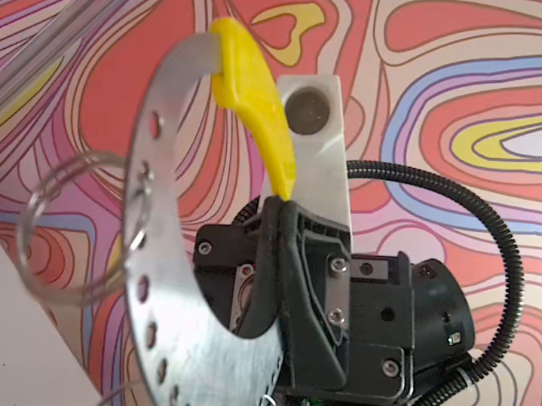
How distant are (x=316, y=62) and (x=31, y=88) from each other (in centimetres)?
46.4

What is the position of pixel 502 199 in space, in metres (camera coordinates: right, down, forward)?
(0.321, -0.001, 0.739)

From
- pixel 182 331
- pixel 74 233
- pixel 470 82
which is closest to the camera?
pixel 182 331

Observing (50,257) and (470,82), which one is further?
(50,257)

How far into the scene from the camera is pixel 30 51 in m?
0.801

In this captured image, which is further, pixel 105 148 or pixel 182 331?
pixel 105 148

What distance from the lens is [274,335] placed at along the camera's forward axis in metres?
0.172

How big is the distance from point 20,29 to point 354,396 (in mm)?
769

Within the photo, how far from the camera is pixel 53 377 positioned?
25.54 inches

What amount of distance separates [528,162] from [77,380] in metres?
0.697

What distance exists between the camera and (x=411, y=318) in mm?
219

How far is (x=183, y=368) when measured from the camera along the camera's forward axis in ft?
0.353

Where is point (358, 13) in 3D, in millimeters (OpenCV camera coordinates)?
(124, -254, 773)

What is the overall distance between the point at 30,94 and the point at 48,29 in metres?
0.102

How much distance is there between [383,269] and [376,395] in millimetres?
60

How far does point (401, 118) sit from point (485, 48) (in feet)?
0.462

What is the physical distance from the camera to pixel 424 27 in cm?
76.0

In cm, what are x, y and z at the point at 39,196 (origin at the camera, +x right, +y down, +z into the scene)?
(-37.9, -0.7, 80.3)

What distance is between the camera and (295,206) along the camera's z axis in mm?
158

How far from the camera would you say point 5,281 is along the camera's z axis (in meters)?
0.689

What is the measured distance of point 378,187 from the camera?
0.758 metres

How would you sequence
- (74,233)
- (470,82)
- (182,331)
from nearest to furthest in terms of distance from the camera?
(182,331), (470,82), (74,233)
